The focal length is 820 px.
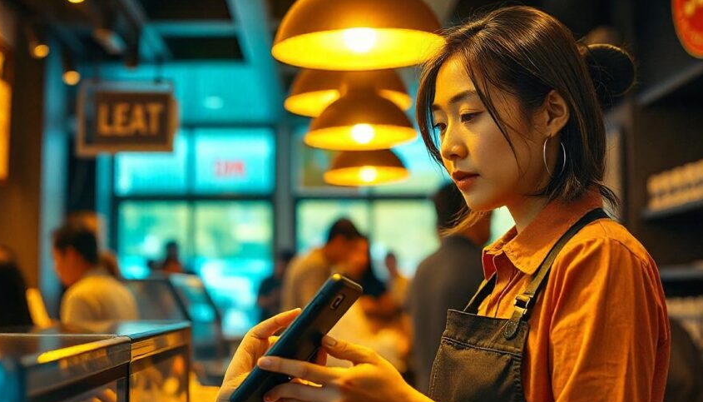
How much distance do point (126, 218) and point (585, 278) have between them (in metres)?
11.0

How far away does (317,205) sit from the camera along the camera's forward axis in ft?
38.1

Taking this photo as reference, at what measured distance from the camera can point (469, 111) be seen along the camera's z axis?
1.30 metres

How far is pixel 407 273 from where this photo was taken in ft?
38.5

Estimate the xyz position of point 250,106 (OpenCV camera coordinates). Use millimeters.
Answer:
(-1289, -1204, 10366)

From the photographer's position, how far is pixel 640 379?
1090mm

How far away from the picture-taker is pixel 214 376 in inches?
146

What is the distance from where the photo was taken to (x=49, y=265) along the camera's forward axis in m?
6.32

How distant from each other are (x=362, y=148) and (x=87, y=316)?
1.86 m

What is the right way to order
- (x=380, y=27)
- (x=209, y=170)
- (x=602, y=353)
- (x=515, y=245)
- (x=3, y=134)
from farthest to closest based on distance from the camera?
(x=209, y=170) → (x=3, y=134) → (x=380, y=27) → (x=515, y=245) → (x=602, y=353)

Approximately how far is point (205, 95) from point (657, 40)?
20.1 feet

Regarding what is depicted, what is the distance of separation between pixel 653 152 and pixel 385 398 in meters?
4.15

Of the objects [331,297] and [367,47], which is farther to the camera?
[367,47]

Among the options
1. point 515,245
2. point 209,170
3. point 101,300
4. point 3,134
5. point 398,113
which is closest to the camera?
point 515,245

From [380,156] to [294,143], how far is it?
812 cm

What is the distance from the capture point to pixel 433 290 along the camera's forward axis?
11.1ft

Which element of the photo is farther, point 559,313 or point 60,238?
point 60,238

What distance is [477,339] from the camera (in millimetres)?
1292

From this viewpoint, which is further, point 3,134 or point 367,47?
point 3,134

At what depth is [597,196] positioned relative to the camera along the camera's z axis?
1.32 m

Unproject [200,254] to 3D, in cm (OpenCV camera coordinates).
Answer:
(-217, 76, 1162)

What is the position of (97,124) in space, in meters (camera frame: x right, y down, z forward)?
(-1.91, -0.58, 6.12)

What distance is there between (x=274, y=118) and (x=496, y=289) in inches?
393
